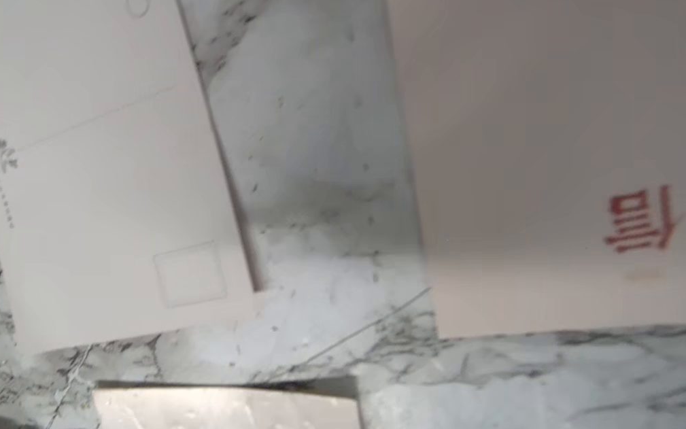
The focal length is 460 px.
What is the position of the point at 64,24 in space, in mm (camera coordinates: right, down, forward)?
(-87, -57, 126)

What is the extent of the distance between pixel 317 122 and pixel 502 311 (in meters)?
0.066

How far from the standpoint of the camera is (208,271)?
13.9cm

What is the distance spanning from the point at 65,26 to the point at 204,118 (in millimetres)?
55

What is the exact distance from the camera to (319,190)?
5.21 inches

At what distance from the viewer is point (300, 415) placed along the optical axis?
144mm

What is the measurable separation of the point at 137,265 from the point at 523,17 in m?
0.122

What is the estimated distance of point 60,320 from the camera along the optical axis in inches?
5.76

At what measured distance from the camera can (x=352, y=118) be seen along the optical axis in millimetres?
128

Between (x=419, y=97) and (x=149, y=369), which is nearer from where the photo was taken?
(x=419, y=97)

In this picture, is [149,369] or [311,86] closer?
[311,86]

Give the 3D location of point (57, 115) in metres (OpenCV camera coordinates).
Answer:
(-0.094, -0.031, 0.132)

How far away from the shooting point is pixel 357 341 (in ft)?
0.461

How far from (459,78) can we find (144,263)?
10.3cm

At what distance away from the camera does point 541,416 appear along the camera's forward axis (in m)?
0.141

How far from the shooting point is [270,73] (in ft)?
0.416

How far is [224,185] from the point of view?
13.3 cm

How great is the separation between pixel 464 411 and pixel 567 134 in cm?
7.2

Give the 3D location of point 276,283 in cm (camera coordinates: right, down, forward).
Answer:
(-2.1, 1.9, 13.9)
